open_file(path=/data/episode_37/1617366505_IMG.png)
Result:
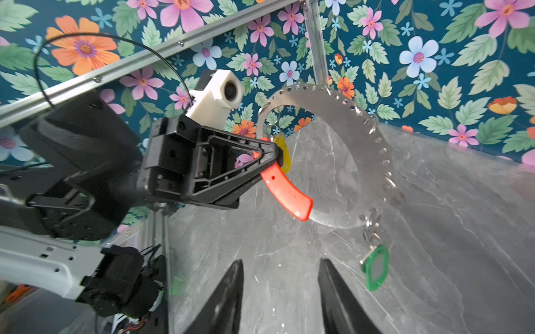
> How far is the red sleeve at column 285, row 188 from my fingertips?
6.0 cm
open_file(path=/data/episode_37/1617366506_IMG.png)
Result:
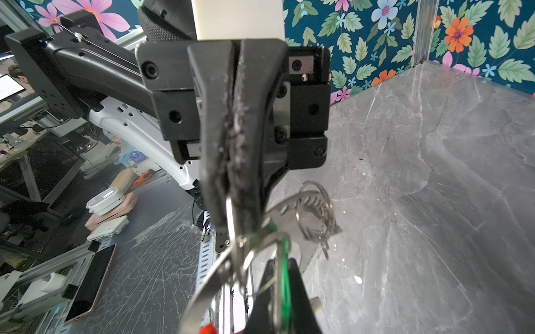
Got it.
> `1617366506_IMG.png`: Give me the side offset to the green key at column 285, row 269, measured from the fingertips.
right: 0.3 cm
